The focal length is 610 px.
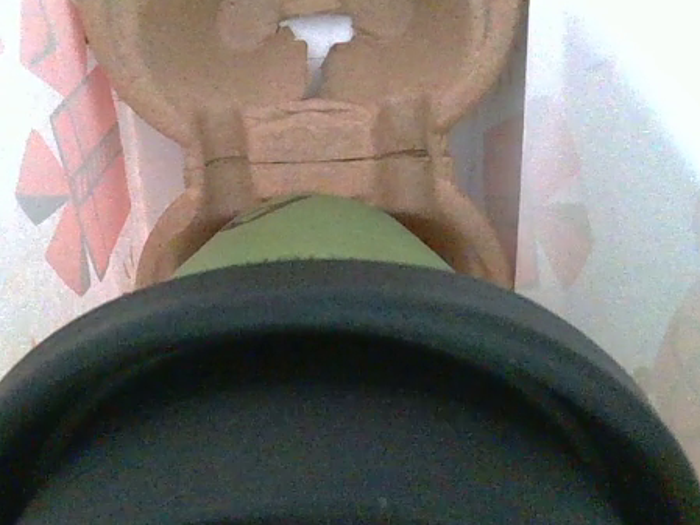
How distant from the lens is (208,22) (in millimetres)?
161

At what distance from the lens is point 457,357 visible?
0.208ft

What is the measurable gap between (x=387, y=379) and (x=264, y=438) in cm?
1.4

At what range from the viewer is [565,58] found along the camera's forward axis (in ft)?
0.551

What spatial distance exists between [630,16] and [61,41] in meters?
0.151

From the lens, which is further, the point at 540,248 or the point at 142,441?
the point at 540,248

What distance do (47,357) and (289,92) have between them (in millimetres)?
116

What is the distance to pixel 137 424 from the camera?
0.059 m

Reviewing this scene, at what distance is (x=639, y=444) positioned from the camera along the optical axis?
0.063 meters

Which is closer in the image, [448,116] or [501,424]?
[501,424]

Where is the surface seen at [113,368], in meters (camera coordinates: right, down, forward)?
(-0.025, 0.011, 0.061)

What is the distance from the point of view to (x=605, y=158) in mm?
174

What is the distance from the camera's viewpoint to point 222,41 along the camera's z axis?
163mm

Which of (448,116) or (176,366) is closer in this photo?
(176,366)

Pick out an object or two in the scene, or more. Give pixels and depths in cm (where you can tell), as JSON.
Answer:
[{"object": "black lid", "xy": [321, 438], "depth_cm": 5.3}, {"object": "takeout coffee", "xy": [306, 236]}, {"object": "pulp carrier", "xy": [306, 64], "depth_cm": 16.6}]

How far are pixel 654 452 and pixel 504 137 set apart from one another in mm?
128

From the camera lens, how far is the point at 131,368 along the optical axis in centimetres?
6.3

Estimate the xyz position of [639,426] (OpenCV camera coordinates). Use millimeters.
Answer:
(29, 17, 63)
